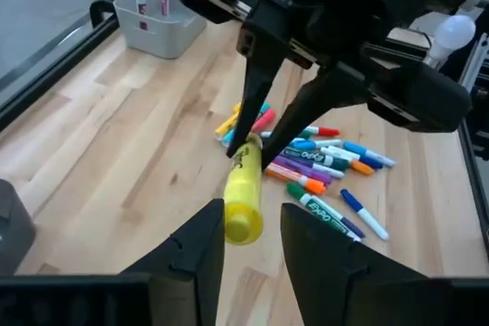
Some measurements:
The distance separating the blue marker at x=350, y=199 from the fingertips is 36 cm.
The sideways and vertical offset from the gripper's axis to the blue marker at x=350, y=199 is 17 cm to the right and 14 cm down.
